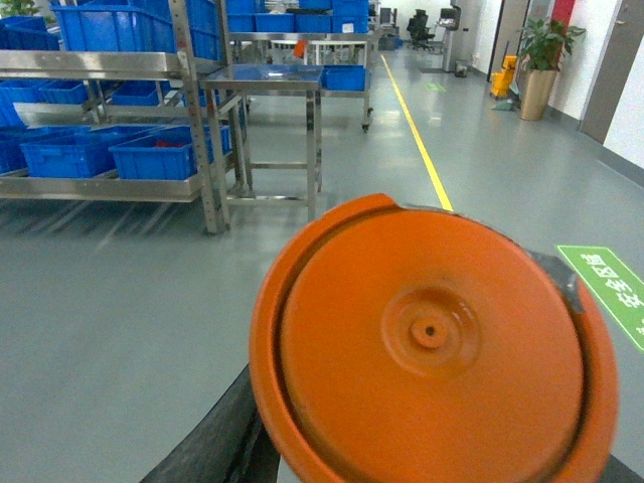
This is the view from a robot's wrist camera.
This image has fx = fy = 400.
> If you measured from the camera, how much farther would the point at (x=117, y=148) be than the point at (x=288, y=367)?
1.79 m
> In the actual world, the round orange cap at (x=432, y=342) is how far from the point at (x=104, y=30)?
1.97 m
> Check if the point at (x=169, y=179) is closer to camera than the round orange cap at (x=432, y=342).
No
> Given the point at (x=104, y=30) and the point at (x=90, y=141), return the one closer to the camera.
The point at (x=104, y=30)
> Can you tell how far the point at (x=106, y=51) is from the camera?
1.60 m
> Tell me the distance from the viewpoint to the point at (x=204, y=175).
2.01 m
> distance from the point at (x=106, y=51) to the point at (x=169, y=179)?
0.57 m
